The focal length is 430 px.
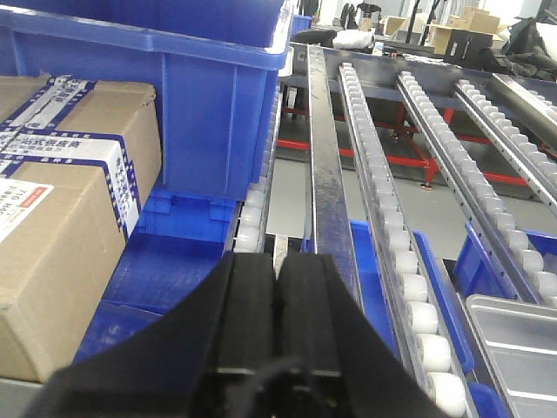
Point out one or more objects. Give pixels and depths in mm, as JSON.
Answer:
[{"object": "blue bin", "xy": [218, 113], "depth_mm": 413}, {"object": "cardboard box", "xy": [61, 200], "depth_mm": 269}]

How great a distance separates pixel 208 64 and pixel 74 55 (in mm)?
122

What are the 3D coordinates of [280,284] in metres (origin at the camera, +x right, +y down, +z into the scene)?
(0.003, 0.022, 0.101)

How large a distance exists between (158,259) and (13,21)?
65.4cm

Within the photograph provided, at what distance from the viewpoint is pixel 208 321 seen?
0.08 metres

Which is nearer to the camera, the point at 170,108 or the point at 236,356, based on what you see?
the point at 236,356

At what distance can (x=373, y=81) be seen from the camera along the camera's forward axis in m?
1.08

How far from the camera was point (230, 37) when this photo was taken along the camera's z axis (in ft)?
2.50

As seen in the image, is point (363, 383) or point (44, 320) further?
point (44, 320)

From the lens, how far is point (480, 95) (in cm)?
97.4

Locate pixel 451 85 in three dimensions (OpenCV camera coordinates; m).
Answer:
(0.458, -0.265, 1.077)

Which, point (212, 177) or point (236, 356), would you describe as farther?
point (212, 177)

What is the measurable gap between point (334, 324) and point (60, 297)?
222mm

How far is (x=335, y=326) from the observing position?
3.32 inches

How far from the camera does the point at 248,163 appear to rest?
0.45 m

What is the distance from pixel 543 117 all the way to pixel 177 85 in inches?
29.18

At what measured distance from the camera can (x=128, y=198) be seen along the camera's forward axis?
14.40 inches

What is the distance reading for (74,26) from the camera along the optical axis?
0.36 metres
